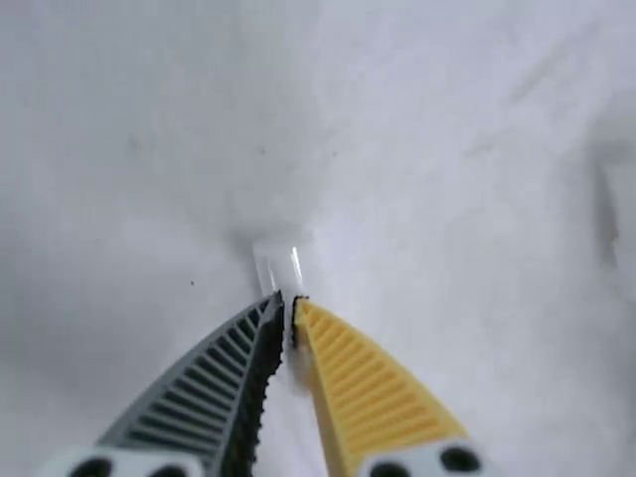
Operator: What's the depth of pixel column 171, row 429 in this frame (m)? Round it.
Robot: 0.08 m
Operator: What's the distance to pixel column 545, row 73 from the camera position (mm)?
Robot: 121 mm
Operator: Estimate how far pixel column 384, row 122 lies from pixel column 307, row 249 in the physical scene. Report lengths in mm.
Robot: 43 mm
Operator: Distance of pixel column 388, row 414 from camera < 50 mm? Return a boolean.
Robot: false
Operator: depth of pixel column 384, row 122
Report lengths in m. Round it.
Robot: 0.12 m
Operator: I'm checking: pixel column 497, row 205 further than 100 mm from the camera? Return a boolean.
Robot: true
